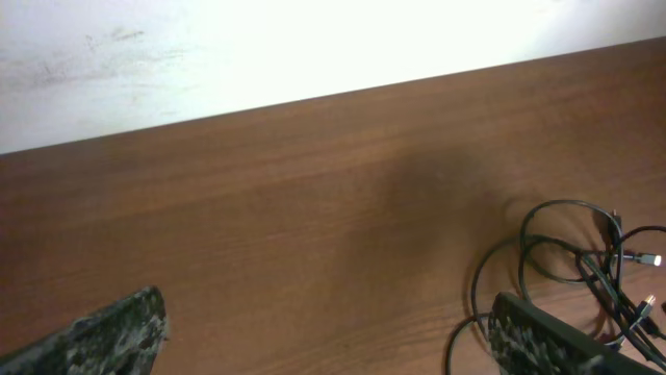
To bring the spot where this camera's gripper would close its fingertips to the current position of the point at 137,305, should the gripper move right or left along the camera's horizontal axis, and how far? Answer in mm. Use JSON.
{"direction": "left", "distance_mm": 46}

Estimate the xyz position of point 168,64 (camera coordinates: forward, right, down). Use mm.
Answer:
(460, -227, -170)

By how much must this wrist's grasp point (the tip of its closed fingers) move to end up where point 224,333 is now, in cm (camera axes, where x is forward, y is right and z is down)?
(32.6, -13.6, 14.9)

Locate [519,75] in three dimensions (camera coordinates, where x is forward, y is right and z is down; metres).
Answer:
(0.641, 0.355, -0.215)

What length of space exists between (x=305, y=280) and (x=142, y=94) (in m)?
0.359

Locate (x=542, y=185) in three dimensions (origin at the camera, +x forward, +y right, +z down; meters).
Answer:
(0.534, 0.332, -0.003)

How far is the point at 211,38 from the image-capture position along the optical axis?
1.453 feet

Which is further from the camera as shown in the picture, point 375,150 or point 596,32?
point 596,32

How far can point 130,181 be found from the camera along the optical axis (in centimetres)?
50.9

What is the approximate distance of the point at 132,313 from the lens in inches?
3.09

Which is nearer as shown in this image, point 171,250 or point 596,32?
point 171,250

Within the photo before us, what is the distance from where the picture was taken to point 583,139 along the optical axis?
0.580m

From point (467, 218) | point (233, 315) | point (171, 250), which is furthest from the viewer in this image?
point (467, 218)

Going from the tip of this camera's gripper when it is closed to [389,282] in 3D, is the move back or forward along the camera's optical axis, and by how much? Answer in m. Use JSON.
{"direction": "forward", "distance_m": 0.362}

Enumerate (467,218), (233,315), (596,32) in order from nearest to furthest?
1. (233,315)
2. (467,218)
3. (596,32)

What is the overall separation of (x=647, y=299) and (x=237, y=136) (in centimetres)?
64.0

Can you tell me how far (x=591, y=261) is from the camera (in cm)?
47.5

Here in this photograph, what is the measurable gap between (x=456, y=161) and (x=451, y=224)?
11.1 cm

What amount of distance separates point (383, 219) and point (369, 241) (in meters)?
0.040

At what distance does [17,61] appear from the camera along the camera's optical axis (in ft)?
1.325

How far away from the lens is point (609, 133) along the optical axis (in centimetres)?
58.7

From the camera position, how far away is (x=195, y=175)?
51.8 centimetres

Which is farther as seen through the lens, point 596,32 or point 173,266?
point 596,32

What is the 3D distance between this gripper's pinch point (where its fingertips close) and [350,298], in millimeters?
369

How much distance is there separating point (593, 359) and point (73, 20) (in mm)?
517

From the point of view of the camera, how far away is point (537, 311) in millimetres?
79

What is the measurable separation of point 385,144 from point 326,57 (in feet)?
0.543
